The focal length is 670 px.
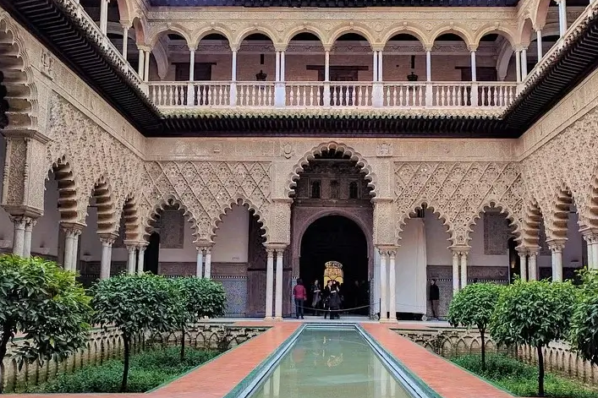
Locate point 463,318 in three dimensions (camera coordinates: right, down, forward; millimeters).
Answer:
(2431, 1756, 9788)

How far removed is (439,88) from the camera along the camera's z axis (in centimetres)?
1520

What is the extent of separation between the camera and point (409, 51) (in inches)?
642

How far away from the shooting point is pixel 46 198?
1507cm

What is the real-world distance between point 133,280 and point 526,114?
8.67 m

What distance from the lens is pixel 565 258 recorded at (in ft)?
51.7

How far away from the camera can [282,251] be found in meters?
14.5

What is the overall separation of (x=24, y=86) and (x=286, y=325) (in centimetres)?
616

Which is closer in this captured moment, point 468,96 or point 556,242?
point 556,242

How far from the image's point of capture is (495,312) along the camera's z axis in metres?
7.70

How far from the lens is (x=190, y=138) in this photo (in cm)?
1469

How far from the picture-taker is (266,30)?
48.2 feet

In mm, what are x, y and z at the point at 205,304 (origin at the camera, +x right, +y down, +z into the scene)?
(-1531, 1743, 11123)

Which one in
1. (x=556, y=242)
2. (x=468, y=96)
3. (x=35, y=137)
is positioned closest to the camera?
(x=35, y=137)

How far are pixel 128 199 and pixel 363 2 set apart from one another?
6.56 m

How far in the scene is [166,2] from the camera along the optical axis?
14647mm

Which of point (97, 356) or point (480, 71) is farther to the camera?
point (480, 71)

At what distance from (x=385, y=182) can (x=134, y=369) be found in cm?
729

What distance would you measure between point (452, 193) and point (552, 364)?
5650 millimetres

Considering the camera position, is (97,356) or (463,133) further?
(463,133)

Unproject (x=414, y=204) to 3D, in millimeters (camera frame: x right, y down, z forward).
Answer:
(2490, 108, 14258)

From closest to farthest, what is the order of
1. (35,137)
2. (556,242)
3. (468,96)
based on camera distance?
(35,137)
(556,242)
(468,96)

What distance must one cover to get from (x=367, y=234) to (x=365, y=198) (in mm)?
892
